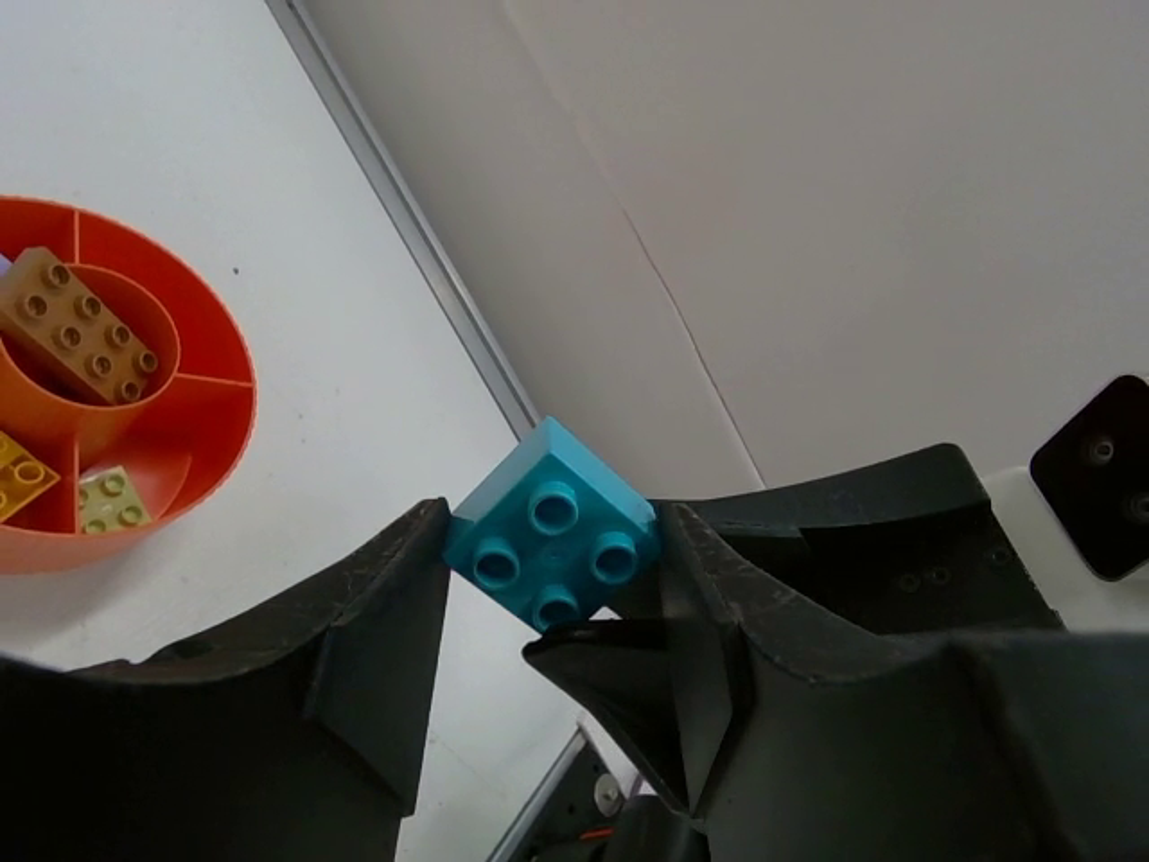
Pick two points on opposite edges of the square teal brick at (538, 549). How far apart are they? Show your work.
Physical size ≈ 3.4 cm
Edges: (492, 596), (615, 473)
Size in the image = √((615 − 492)² + (596 − 473)²) = 174 px
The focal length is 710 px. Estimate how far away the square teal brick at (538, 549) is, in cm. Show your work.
Distance from the camera = focal length × physical size / size in the image = 710 × 3.4 / 174 = 13.9 cm
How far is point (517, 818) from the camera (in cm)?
48.3
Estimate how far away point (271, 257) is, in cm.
48.5
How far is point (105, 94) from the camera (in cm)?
43.2
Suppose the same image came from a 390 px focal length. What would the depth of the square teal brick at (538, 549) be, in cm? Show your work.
Distance from the camera = focal length × physical size / size in the image = 390 × 3.4 / 174 = 7.6 cm
